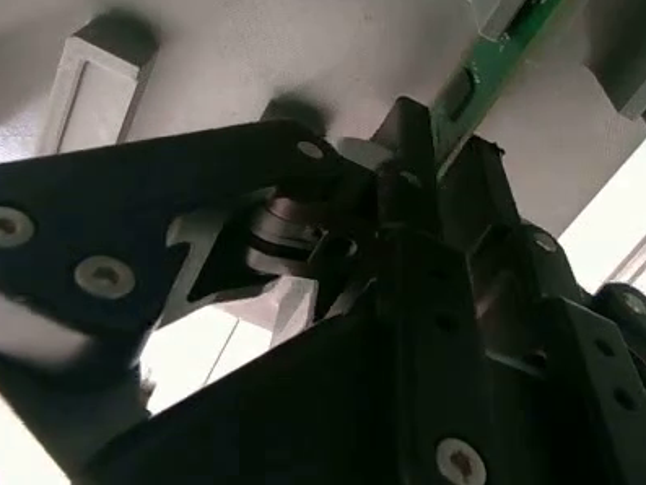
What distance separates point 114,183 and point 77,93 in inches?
3.28

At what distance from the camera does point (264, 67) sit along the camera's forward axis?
161 millimetres

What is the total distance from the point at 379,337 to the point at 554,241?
0.184 ft

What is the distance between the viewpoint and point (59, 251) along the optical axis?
0.257 ft

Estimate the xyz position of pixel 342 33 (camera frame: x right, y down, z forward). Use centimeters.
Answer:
(0.5, -5.1, 15.3)

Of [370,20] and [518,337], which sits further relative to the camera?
[370,20]

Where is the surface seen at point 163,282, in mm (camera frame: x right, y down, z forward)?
(-19, 5, 81)

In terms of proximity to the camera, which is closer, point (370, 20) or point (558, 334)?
point (558, 334)

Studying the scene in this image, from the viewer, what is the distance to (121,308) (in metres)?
0.07

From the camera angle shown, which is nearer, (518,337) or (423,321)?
(423,321)

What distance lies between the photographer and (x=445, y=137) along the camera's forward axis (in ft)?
0.50

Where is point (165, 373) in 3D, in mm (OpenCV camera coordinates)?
(-57, 47, 248)

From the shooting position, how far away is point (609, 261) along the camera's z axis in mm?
191

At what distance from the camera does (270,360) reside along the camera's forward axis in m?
0.08

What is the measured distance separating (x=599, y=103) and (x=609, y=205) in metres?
0.04

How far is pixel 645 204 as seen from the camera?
0.580ft

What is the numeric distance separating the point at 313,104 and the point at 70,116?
2.40 inches

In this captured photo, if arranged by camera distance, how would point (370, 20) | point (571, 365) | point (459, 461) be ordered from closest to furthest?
point (459, 461) → point (571, 365) → point (370, 20)

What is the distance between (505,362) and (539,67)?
86mm

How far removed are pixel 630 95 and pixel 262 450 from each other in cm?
10.8

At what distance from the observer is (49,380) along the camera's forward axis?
75mm

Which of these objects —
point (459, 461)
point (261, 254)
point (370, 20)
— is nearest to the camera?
point (459, 461)

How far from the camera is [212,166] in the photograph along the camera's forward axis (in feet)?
0.34
